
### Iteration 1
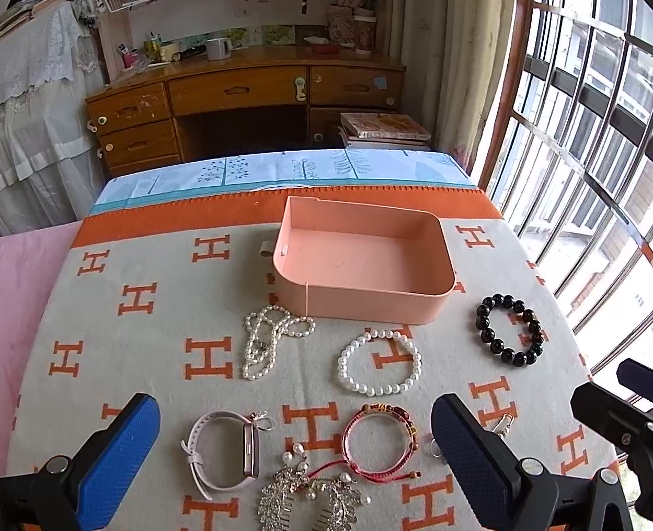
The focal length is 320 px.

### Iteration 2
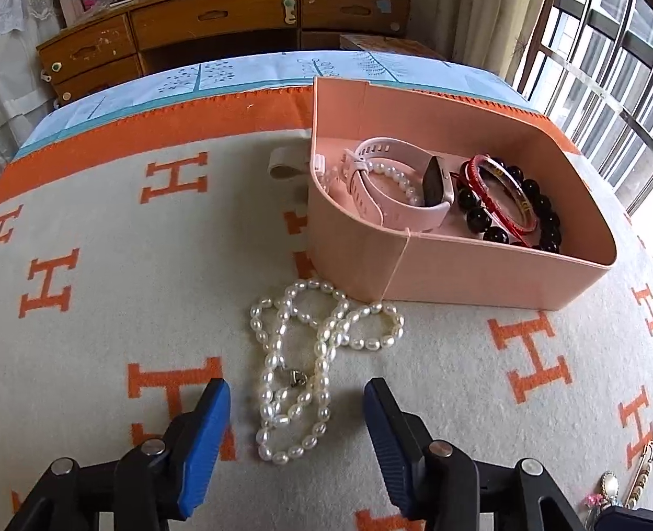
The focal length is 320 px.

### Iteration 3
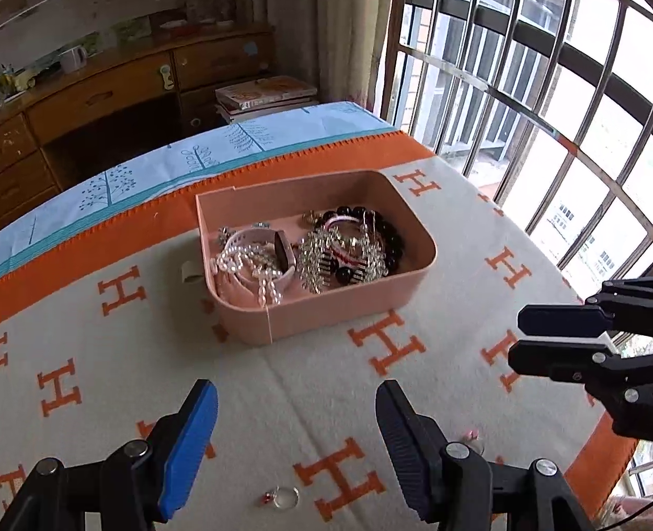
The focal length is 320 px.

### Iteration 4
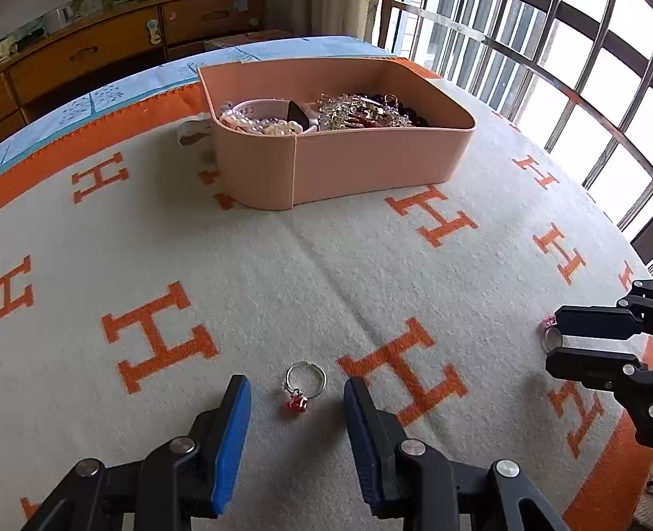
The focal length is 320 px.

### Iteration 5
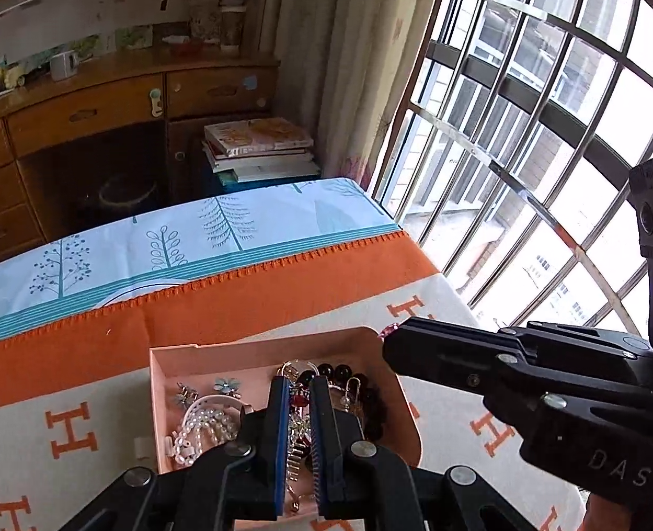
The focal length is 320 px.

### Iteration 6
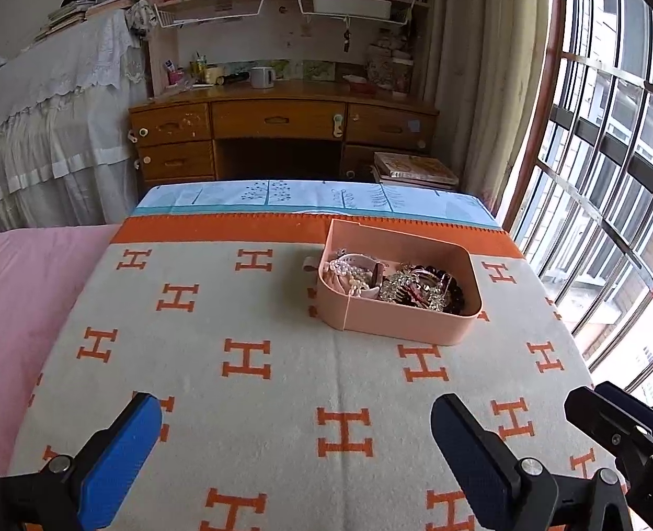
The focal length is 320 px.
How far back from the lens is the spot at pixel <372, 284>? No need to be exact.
14 inches
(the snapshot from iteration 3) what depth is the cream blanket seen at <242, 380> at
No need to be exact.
8 inches
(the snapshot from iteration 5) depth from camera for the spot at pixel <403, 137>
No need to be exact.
35 inches
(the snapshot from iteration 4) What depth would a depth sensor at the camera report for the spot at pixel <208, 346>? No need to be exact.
5 inches
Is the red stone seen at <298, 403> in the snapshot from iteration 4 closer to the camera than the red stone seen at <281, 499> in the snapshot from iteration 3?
yes
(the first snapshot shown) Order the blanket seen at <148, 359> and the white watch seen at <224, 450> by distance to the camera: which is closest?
the white watch
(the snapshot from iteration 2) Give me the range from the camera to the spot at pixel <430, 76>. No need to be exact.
13 inches
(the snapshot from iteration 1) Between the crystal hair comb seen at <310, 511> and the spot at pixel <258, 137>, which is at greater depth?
the spot at pixel <258, 137>
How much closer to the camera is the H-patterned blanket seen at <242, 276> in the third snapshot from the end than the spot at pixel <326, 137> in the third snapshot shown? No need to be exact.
11 inches
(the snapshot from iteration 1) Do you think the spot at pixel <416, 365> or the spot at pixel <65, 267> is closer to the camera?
the spot at pixel <416, 365>
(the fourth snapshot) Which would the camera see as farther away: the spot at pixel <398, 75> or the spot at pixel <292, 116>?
the spot at pixel <398, 75>
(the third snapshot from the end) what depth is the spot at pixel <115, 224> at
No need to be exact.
6 inches
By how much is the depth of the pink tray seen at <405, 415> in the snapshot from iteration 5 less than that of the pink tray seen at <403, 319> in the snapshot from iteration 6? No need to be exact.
4 inches
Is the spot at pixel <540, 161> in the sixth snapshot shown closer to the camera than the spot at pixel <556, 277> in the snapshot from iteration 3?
no
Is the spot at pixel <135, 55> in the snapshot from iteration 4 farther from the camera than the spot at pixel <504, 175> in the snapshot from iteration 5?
yes
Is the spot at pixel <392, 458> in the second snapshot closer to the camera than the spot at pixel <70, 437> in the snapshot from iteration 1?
yes
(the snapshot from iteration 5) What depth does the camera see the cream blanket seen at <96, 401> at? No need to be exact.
8 inches
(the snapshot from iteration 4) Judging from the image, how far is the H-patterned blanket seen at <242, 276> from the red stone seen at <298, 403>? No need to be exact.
3 inches
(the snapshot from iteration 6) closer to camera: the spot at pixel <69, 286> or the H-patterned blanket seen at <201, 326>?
the H-patterned blanket seen at <201, 326>
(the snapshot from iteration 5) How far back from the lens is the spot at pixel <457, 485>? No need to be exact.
2 inches
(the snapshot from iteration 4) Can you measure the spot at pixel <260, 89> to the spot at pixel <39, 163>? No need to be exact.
9 inches
